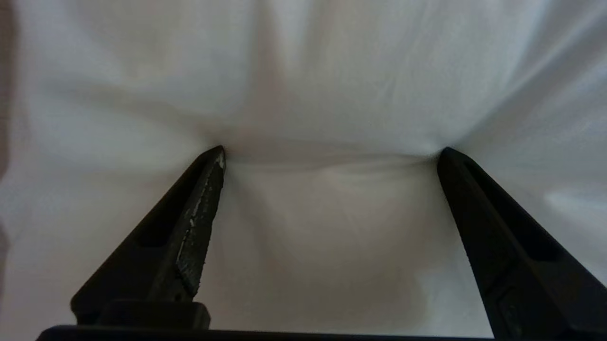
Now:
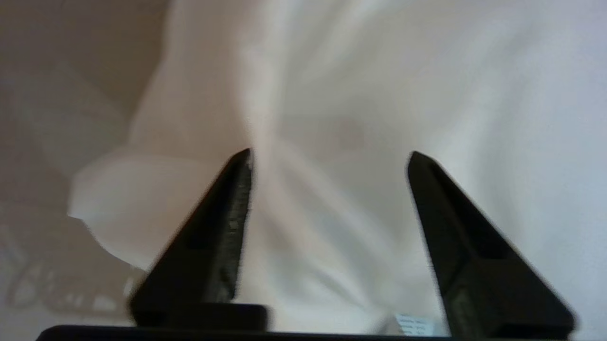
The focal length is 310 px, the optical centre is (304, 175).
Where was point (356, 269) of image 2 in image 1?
out of view
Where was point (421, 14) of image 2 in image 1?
out of view
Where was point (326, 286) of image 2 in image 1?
out of view
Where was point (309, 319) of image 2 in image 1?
out of view
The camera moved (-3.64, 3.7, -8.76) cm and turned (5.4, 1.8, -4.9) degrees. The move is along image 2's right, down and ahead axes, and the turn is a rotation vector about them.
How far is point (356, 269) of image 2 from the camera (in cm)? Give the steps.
In image 1: out of view, so can't triangulate
Depth ≈ 16.6 cm
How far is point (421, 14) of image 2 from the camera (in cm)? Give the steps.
In image 1: out of view, so can't triangulate
Depth ≈ 14.3 cm
